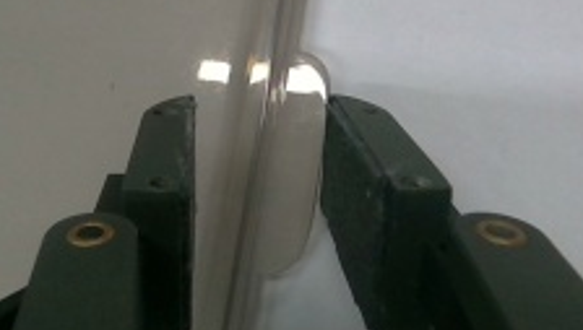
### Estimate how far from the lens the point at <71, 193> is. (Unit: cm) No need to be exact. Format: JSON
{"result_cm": 12}

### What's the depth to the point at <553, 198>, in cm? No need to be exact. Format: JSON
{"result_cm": 10}

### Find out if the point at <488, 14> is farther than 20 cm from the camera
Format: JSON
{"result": false}

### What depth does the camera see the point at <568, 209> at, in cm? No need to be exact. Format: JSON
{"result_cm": 10}

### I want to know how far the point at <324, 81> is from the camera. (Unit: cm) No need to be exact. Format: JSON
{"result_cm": 10}

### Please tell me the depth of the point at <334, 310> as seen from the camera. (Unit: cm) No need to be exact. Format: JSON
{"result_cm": 10}

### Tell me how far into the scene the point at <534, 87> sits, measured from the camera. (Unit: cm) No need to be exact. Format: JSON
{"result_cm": 10}

